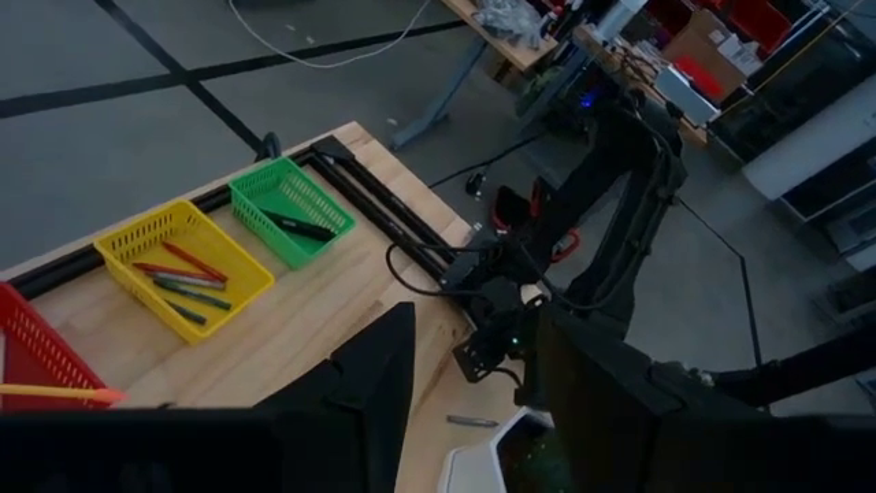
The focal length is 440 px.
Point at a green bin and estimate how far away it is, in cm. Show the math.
Pixel: (278, 191)
Edge pixels: (249, 173), (328, 248)
Apparent span = √((328 - 249)² + (248 - 173)²) = 109 px
Actual span ≈ 15.5 cm
Distance from the camera = focal length · actual span / apparent span = 440 · 15.5 / 109 = 62.6 cm
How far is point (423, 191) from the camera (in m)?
0.89
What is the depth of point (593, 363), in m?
0.07
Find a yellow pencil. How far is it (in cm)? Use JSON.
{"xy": [111, 396], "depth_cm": 37.2}
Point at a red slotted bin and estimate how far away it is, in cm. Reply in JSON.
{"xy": [41, 362], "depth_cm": 40.1}
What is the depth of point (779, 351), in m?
3.40
